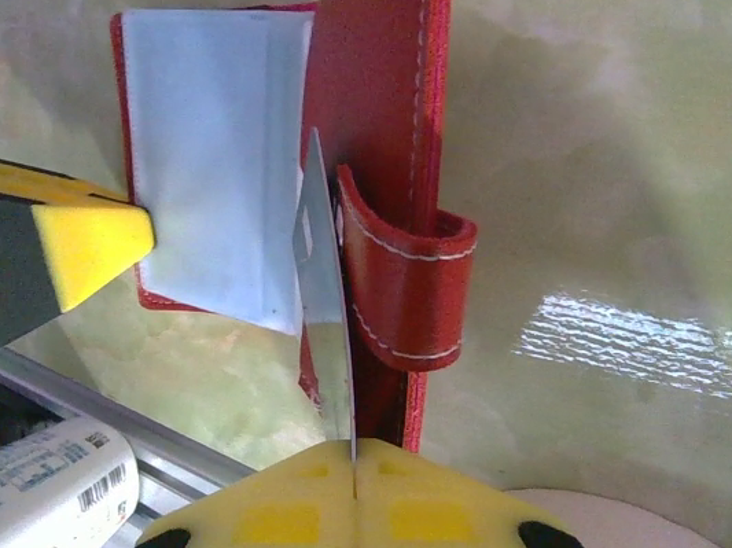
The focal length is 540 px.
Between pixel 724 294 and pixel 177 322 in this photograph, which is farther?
pixel 177 322

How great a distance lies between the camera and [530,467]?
157 millimetres

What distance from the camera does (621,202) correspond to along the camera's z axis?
12.4 centimetres

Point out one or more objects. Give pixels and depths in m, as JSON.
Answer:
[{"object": "dark credit card", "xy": [327, 298], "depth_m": 0.099}, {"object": "labelled bottle", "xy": [10, 504], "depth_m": 0.215}]

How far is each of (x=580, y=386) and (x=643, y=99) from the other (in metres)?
0.07

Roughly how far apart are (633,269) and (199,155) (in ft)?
0.41

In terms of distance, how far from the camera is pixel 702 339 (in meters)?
0.12

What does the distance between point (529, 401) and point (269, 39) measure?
0.401ft

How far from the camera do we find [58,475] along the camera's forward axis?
0.772ft

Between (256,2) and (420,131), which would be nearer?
(420,131)

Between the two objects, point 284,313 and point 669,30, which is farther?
point 284,313

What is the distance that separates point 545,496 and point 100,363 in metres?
0.21

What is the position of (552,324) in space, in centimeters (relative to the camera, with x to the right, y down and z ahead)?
(4.8, 1.3, 14.1)

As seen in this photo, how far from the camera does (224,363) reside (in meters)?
0.21

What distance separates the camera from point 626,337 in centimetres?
13.3

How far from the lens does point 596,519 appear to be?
0.14 m

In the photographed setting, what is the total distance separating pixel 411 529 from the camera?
6.6cm

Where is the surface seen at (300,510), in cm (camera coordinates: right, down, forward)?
(-0.9, 3.1, 7.0)
